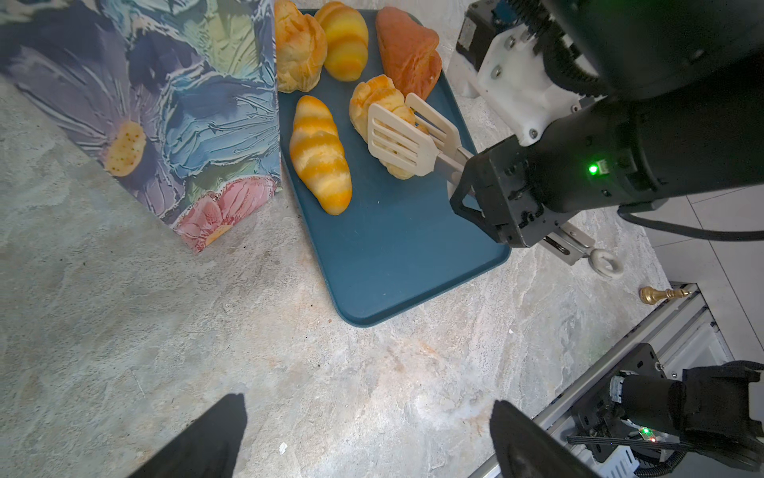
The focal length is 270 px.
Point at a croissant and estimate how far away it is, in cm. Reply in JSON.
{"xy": [316, 151], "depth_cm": 28.3}
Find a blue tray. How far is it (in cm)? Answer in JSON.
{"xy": [399, 249], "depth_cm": 33.1}
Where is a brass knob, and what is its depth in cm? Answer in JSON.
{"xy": [651, 296], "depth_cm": 45.2}
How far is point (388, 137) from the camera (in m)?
0.273
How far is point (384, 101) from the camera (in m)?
0.287
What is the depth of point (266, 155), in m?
0.227
